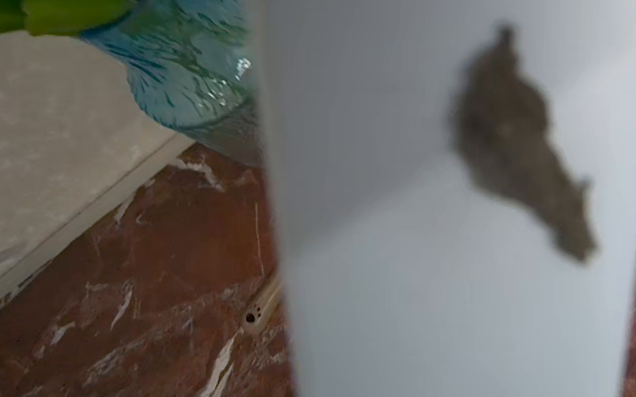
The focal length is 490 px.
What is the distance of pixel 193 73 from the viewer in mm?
370

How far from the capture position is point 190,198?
1.655ft

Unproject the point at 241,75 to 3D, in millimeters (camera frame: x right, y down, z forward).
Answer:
(-52, -86, 386)

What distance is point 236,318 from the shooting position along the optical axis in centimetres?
46.0

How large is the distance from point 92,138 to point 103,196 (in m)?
0.06

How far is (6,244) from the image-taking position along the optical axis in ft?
1.85

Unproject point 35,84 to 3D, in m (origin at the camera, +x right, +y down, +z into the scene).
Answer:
(-0.201, -0.084, 0.441)

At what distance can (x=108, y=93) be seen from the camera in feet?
1.56

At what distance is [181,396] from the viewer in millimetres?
466

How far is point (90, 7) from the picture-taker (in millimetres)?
289

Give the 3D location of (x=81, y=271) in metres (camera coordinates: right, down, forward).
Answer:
(-0.198, 0.056, 0.535)

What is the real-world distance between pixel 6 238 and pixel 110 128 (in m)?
0.14

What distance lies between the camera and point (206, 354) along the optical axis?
18.28 inches

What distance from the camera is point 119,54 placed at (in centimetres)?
33.6
